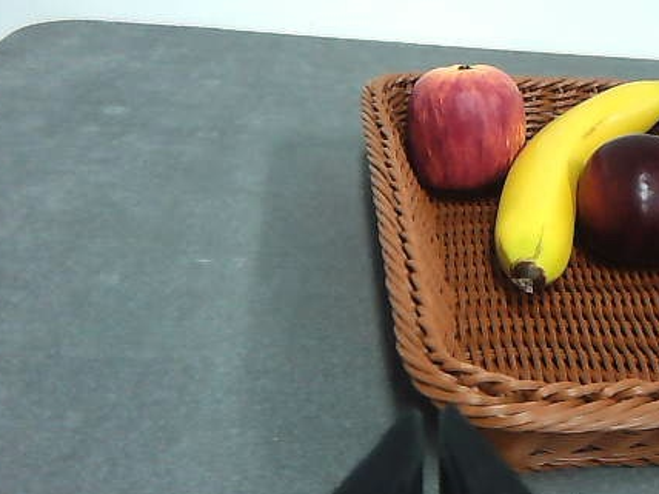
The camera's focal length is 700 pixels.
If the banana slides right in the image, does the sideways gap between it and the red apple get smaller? no
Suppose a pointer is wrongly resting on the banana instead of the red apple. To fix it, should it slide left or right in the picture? left
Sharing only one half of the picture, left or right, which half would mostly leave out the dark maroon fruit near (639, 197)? left
